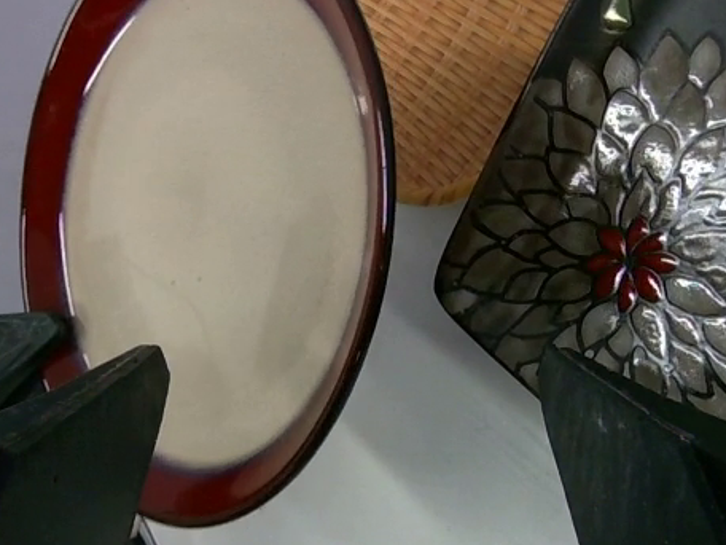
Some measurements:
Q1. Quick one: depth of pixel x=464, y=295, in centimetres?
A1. 23.0 centimetres

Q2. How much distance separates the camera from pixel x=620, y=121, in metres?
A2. 0.205 metres

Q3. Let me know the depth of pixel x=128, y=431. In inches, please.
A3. 4.9 inches

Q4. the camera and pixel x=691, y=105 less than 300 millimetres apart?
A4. Yes

